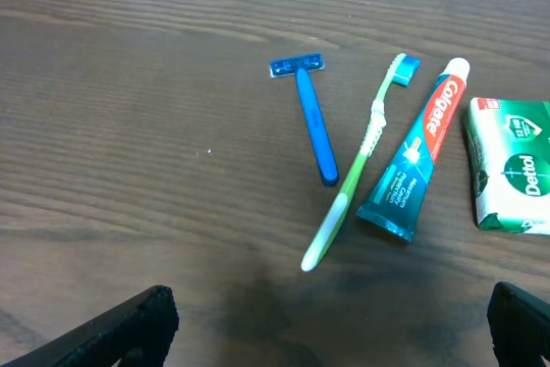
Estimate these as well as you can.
left-right and up-down from the gripper's centerline to the blue razor at 295,65 (cm; positive means right and down): [-2.2, -4.2]
remaining fingertip advance to the blue razor at 295,65 (cm): 19.7
